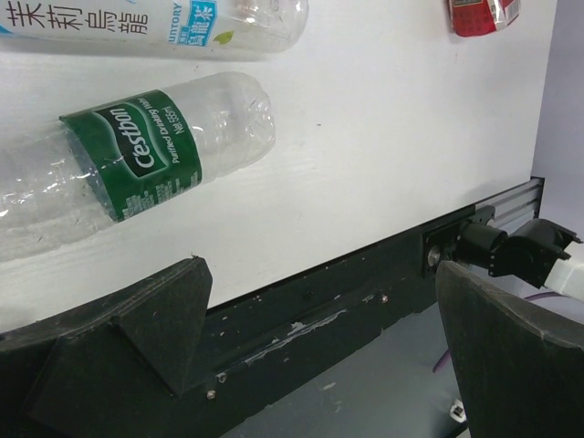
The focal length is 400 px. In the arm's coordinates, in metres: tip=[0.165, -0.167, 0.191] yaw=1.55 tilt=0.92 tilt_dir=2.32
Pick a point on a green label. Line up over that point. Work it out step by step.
Green label: pixel (133, 134)
Where the gripper would land: (175, 199)
Error right in the picture ≈ -0.023 m
Error up in the picture ≈ 0.044 m
Picture right, in the arm's axes = (cos(yaw), sin(yaw)) = (cos(1.55), sin(1.55)) = (0.021, 1.000)
Picture up, in the arm's axes = (-sin(yaw), cos(yaw)) = (-1.000, 0.021)
Move = error right × picture right + error up × picture up = -0.023 × (0.021, 1.000) + 0.044 × (-1.000, 0.021) = (-0.044, -0.022) m
Goal = tip + move = (0.165, -0.167) + (-0.044, -0.022) = (0.121, -0.189) m
Length of the move = √((-0.044)² + (-0.022)²) = 0.049 m
Lined up before moving (within 0.02 m)? 0.049 ≥ 0.02, so no
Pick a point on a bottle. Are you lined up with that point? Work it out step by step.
Bottle: pixel (39, 189)
Where the gripper would land: (175, 199)
Error right in the picture ≈ -0.069 m
Error up in the picture ≈ 0.020 m
Picture right, in the arm's axes = (cos(yaw), sin(yaw)) = (cos(1.55), sin(1.55)) = (0.021, 1.000)
Picture up, in the arm's axes = (-sin(yaw), cos(yaw)) = (-1.000, 0.021)
Move = error right × picture right + error up × picture up = -0.069 × (0.021, 1.000) + 0.020 × (-1.000, 0.021) = (-0.021, -0.069) m
Goal = tip + move = (0.165, -0.167) + (-0.021, -0.069) = (0.144, -0.236) m
Length of the move = √((-0.021)² + (-0.069)²) = 0.072 m
Lined up (within 0.02 m)? 0.072 ≥ 0.02, so no
